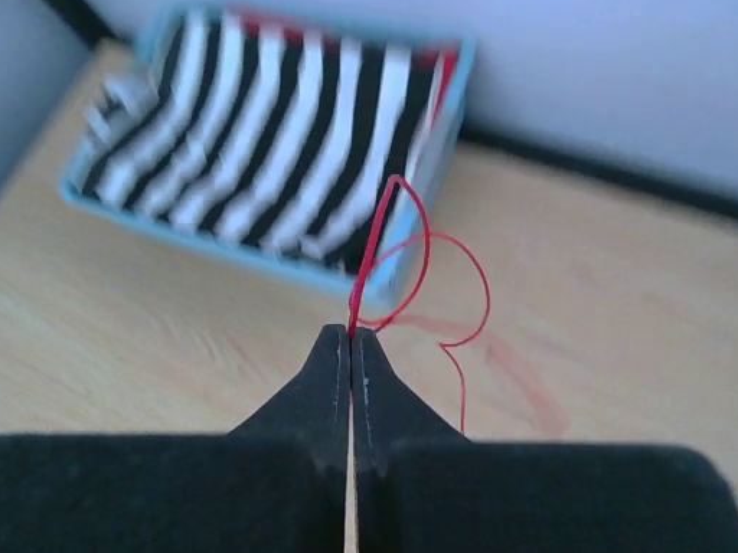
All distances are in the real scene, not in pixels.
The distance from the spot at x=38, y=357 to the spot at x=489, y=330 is forty centimetres.
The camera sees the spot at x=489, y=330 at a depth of forty-two centimetres.
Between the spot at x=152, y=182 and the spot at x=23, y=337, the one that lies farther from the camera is the spot at x=23, y=337.
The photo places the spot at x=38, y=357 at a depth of fifty-one centimetres.
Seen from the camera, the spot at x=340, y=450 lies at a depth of seven centimetres.
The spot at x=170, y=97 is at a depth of fifty centimetres.
